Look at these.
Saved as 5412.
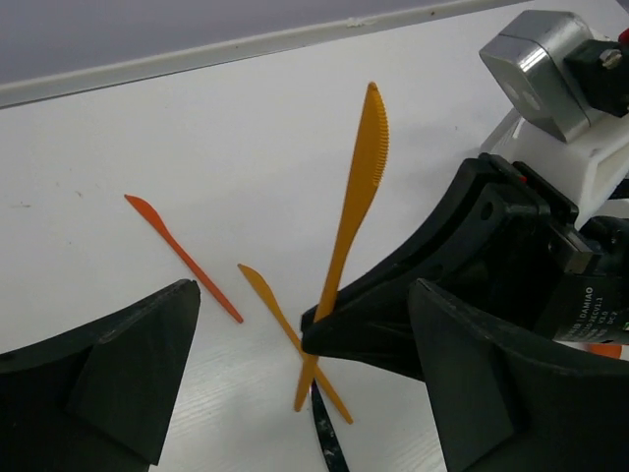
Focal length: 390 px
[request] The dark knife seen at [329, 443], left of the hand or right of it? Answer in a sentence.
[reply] Horizontally, the dark knife seen at [329, 443] is offset from the gripper to the right.
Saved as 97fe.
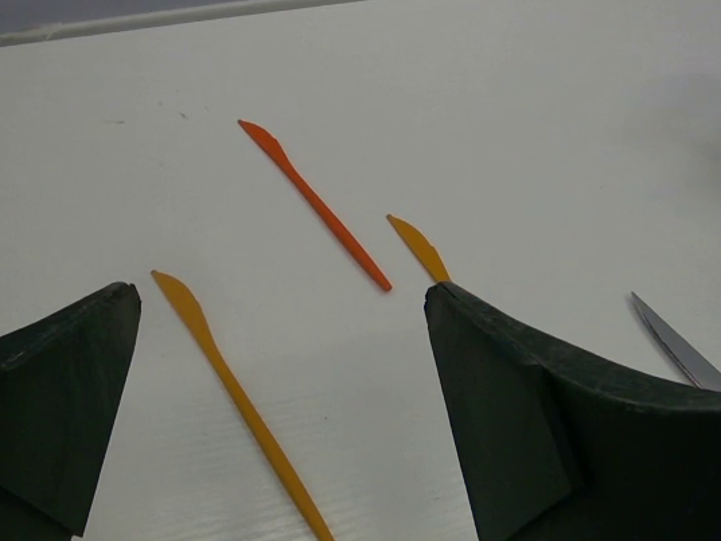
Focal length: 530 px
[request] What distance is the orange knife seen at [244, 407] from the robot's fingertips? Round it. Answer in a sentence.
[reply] The straight-line distance between the gripper tips and the orange knife seen at [244, 407] is 15 cm.
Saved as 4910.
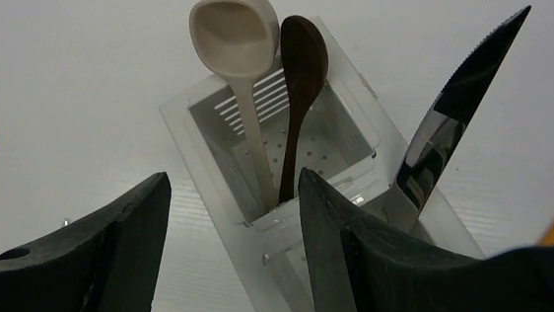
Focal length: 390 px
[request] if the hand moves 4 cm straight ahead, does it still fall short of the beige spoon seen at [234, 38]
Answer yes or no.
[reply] Yes.
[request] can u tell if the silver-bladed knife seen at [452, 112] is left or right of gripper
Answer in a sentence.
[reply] To bring the tool in line with the silver-bladed knife seen at [452, 112], nudge it right.
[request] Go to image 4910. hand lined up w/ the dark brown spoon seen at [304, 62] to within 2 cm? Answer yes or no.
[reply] No.
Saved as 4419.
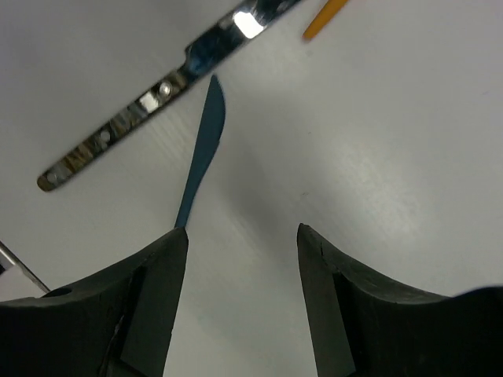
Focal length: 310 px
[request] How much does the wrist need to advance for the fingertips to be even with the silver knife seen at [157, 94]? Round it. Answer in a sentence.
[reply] In the pointing direction, the distance still to close between the jaws and the silver knife seen at [157, 94] is 8 cm.
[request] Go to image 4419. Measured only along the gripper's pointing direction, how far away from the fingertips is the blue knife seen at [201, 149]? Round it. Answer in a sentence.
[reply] The gripper's remaining advance to be level with the blue knife seen at [201, 149] is 6 cm.
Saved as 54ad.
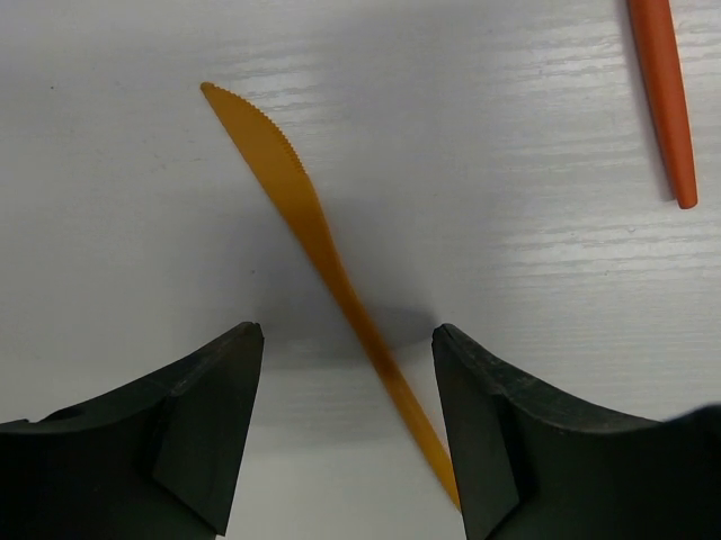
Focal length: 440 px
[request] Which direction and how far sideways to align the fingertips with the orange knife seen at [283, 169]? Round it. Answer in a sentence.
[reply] Centering the tool tip on the orange knife seen at [283, 169] calls for a sideways translation of 2 cm left.
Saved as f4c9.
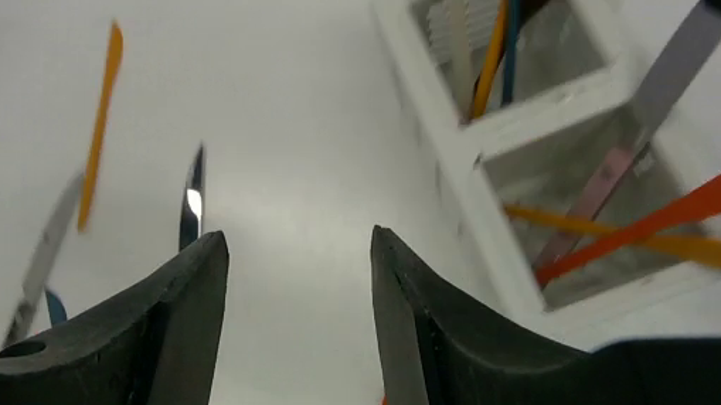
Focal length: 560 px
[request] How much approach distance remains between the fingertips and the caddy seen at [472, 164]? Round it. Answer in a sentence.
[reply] The remaining forward travel before the fingers are even with the caddy seen at [472, 164] is 9 cm.
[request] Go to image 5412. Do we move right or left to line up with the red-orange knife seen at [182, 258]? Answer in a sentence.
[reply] Relative to the gripper, the red-orange knife seen at [182, 258] is on the left.
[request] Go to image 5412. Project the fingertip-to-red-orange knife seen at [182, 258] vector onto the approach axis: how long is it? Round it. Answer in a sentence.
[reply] The remaining forward travel before the fingers are even with the red-orange knife seen at [182, 258] is 15 cm.
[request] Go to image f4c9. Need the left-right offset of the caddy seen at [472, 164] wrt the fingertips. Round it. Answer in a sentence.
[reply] The left-right offset of the caddy seen at [472, 164] with respect to the end effector is 8 cm right.
